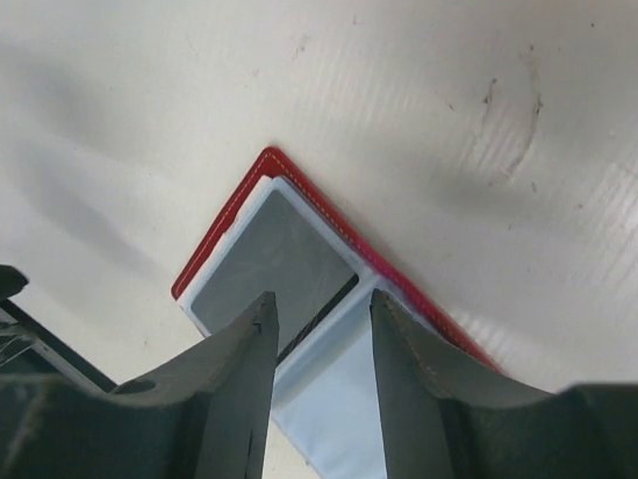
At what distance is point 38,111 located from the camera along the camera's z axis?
27.0 centimetres

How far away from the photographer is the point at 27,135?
0.28 metres

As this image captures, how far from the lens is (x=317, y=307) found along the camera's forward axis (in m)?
0.20

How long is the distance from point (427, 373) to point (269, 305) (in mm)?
60

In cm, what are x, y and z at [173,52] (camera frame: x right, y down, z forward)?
(-6.9, -8.8, 21.7)

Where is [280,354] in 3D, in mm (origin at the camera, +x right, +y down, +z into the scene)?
(-18, 54, 213)

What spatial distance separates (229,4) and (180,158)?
75mm

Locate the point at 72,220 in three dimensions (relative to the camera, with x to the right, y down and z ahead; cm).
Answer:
(-14.9, -1.1, 27.6)

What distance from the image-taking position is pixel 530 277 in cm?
16.3

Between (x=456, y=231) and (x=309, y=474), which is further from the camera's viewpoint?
(x=309, y=474)

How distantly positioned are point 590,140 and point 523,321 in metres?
0.07

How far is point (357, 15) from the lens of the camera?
0.17m

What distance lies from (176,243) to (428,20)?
16.0cm

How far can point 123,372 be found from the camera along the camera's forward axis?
0.28 metres

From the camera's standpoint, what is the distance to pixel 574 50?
14.4 cm

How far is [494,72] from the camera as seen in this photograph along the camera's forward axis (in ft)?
0.51

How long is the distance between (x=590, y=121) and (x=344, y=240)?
98 millimetres

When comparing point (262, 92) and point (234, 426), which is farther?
point (262, 92)

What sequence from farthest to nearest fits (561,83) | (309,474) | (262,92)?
(309,474), (262,92), (561,83)

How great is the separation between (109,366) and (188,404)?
0.860 feet

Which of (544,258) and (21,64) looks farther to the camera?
(21,64)

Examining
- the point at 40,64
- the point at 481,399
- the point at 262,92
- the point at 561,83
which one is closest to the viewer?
the point at 481,399

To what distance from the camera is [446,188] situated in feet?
0.56
